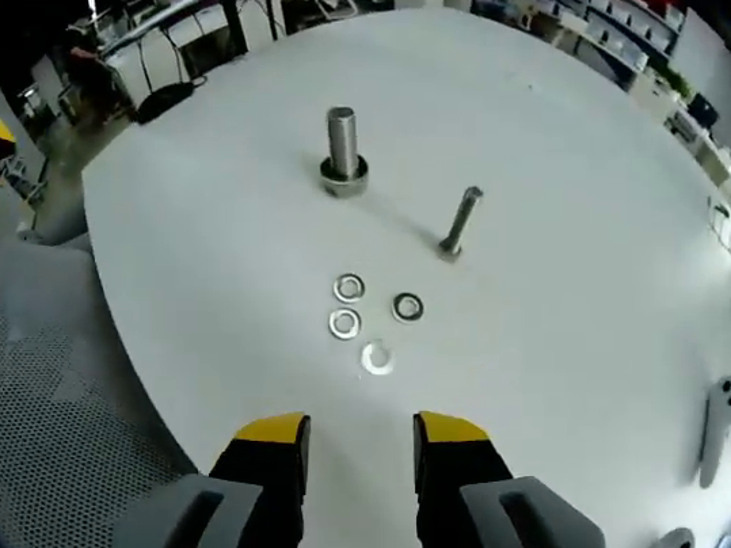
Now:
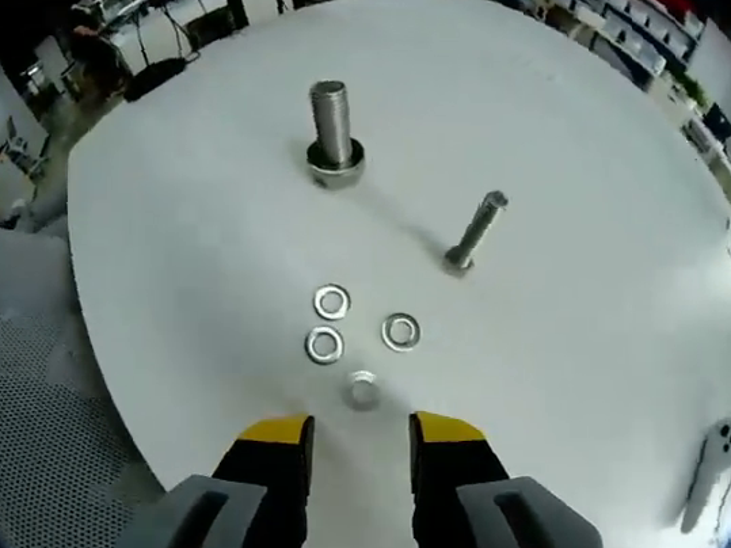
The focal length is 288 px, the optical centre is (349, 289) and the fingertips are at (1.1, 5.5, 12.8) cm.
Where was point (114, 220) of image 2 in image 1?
[140, 233]
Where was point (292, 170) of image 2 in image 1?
[305, 182]
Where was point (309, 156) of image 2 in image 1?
[322, 170]
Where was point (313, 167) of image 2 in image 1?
[325, 179]
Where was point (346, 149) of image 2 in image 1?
[353, 164]
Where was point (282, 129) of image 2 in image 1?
[293, 146]
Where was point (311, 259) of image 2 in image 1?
[326, 260]
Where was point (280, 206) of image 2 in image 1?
[298, 214]
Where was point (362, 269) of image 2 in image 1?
[372, 261]
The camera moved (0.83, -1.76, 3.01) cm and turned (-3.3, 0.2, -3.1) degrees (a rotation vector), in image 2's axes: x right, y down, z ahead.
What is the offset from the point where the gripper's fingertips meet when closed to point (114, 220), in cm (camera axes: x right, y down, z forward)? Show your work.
Same point in image 1: (140, 233)
Lens distortion: too large to triangulate
Estimated depth ≈ 18.0 cm
Right of the camera ≈ -20.2 cm
Down from the camera ≈ -5.9 cm
From the fingertips = (right, down, depth) - fingertips = (-20.2, -5.9, 18.0) - (1.1, 5.5, 12.8) = (-21.3, -11.4, 5.2) cm
If I closed now, would that point be between the fingertips? no
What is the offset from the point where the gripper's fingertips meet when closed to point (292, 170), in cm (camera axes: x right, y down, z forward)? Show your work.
Same point in image 1: (305, 182)
Lens distortion: too large to triangulate
Estimated depth ≈ 18.0 cm
Right of the camera ≈ -3.9 cm
Down from the camera ≈ -8.0 cm
From the fingertips = (right, down, depth) - fingertips = (-3.9, -8.0, 18.0) - (1.1, 5.5, 12.8) = (-5.0, -13.5, 5.2) cm
If I closed now, would that point be between the fingertips? no
